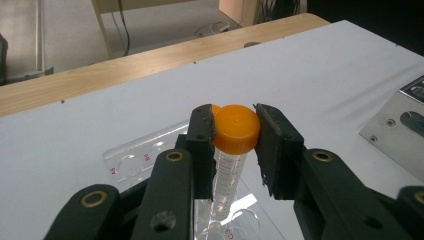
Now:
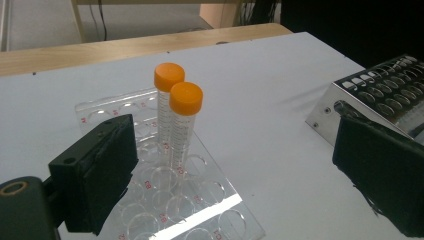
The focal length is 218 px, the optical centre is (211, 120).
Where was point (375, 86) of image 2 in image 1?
out of view
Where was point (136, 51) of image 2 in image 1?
[161, 63]
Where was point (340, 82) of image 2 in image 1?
[408, 88]
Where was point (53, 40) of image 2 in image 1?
[81, 50]
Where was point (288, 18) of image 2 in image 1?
[316, 2]
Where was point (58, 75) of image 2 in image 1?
[85, 101]
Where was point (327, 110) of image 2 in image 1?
[390, 122]
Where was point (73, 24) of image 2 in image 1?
[98, 32]
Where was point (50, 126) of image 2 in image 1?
[81, 161]
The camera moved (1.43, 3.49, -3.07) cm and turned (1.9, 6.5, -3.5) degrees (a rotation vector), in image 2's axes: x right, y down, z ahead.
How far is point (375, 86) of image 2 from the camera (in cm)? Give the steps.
Same point in image 1: out of view, so can't triangulate
Estimated depth: about 28.1 cm
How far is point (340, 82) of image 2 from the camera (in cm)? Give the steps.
Same point in image 1: (408, 88)
Lens distortion: small
Without the rotation = (408, 88) rotated by (-1.9, -6.5, 3.5) degrees = (368, 108)
Parallax in x = 368 - 340 = 28 px
Pixels from centre = 368 - 211 = 157 px
Depth = (focal length * move right - pixels from centre * move ahead) / parallax = (218 * 1.43 - 157 * (-3.07)) / 28 = (311.74 - (-481.99)) / 28 = 793.73 / 28 = 28.3 cm
